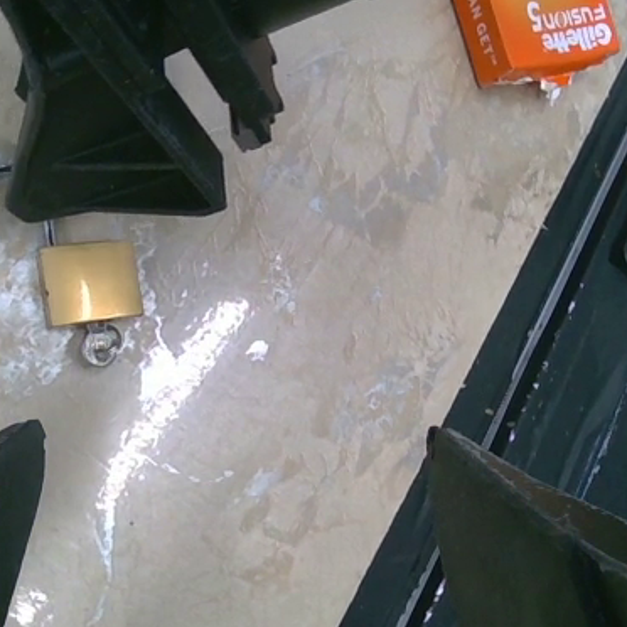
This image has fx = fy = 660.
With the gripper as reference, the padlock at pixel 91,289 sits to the left.
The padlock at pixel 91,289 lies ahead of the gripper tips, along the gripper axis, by 0.100 meters.
